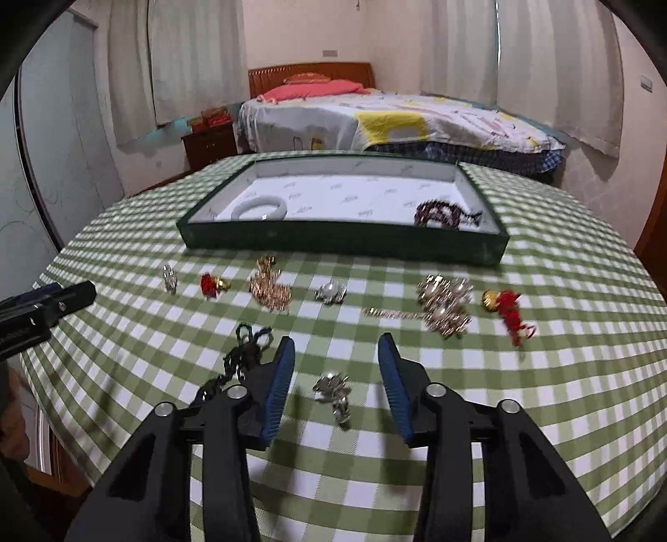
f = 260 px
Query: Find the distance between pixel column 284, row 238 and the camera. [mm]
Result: 224 mm from the camera.
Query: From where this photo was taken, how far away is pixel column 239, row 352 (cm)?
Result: It's 14.6 cm away.
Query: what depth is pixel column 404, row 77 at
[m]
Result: Its depth is about 1.876 m.
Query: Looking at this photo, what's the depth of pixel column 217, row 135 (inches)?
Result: 68.6 in from the camera.
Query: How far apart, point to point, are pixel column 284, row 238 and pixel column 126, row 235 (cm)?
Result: Around 31.4 cm, point to point.
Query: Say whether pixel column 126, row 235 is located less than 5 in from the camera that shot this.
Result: no
